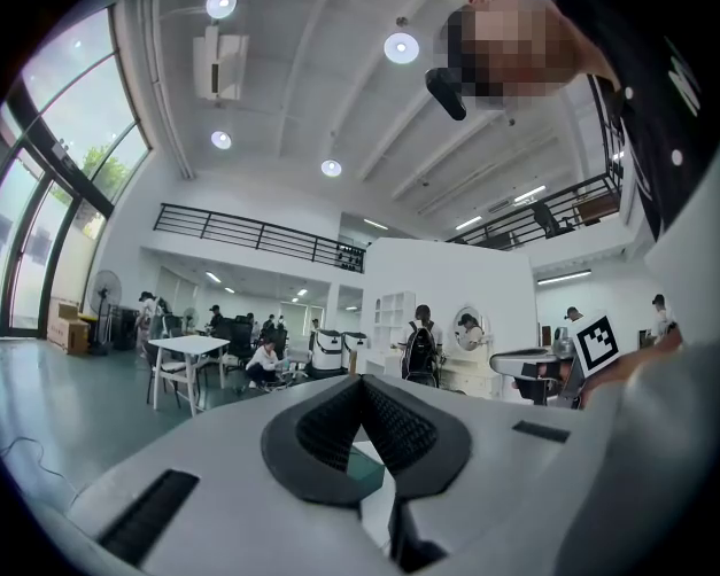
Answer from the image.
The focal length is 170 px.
**Question:** what depth is the spot at (348, 207) at
[meters]
**Answer:** 5.45 metres

**Question:** Quick one: depth of the spot at (362, 324)? [meters]
**Answer:** 4.53 metres

**Question:** Estimate how far from the lens the spot at (456, 253) is. [meters]
**Answer:** 2.42 metres

**Question:** Where along the depth axis is the spot at (432, 168), counting from the camera? [meters]
**Answer:** 4.73 metres

**Question:** What's the straight distance from the spot at (348, 207) over to the spot at (362, 324)? [meters]
**Answer:** 3.79 metres

